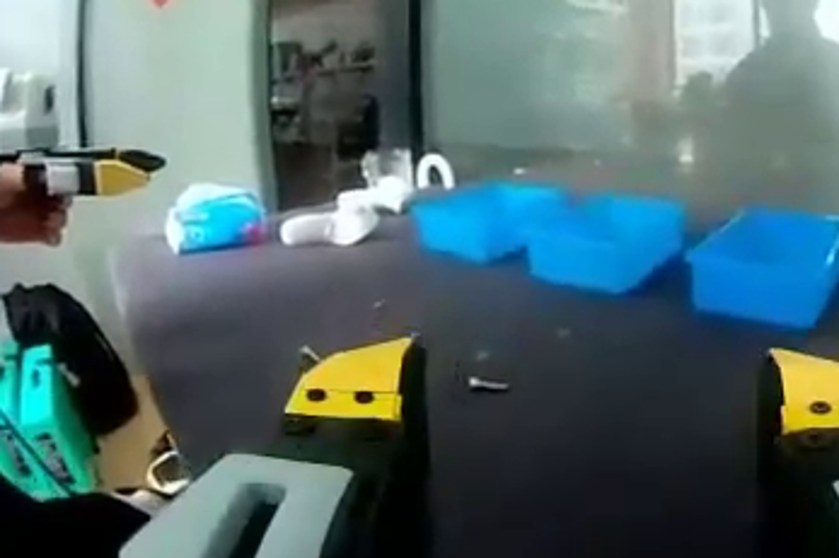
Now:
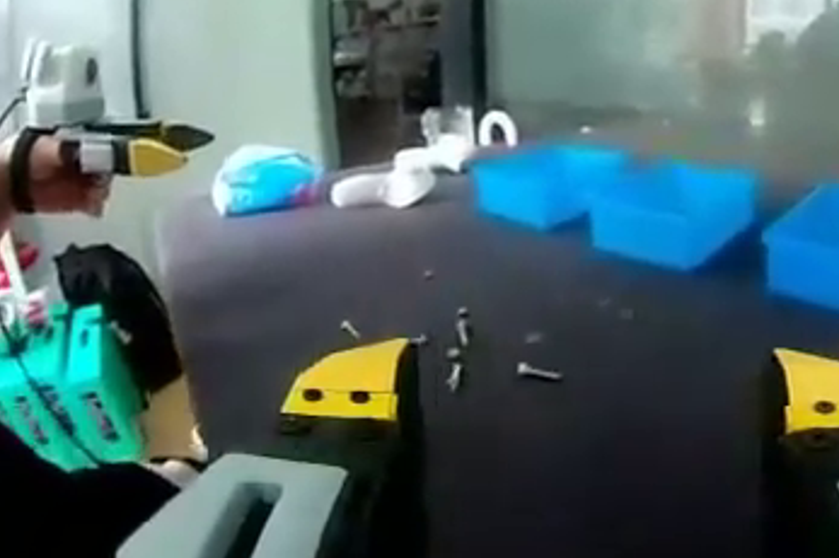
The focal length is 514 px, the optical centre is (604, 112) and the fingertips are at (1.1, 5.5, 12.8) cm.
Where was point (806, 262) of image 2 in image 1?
[729, 278]
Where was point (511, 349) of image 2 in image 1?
[463, 366]
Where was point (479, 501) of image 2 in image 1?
[473, 507]
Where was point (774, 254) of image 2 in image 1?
[699, 273]
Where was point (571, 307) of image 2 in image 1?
[515, 330]
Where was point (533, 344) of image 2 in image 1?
[482, 361]
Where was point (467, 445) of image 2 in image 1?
[455, 450]
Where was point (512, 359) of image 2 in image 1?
[464, 375]
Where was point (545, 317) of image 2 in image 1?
[492, 339]
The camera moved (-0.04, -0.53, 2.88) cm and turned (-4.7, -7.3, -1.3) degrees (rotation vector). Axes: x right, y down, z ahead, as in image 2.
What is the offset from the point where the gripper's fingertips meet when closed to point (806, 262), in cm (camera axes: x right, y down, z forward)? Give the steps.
In image 1: (729, 278)
Lens distortion: too large to triangulate
Depth ≈ 34.6 cm
Right of the camera ≈ 14.8 cm
Down from the camera ≈ 11.0 cm
From the fingertips = (right, down, depth) - fingertips = (14.8, 11.0, 34.6) - (1.1, 5.5, 12.8) = (13.7, 5.5, 21.8) cm
Would the fingertips close on that exact spot? no
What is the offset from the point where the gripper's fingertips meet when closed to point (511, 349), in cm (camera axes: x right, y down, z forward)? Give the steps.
In image 1: (463, 366)
Lens distortion: too large to triangulate
Depth ≈ 30.7 cm
Right of the camera ≈ -6.1 cm
Down from the camera ≈ 15.5 cm
From the fingertips = (right, down, depth) - fingertips = (-6.1, 15.5, 30.7) - (1.1, 5.5, 12.8) = (-7.2, 10.0, 17.9) cm
Would the fingertips close on that exact spot? no
